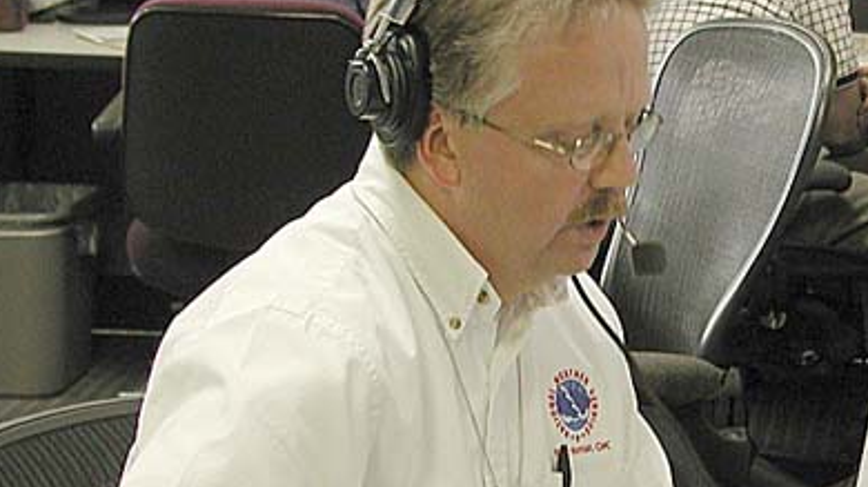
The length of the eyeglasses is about 0.5 feet.
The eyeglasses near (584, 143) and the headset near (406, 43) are 0.5 feet apart.
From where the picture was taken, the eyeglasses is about 8.6 feet away.
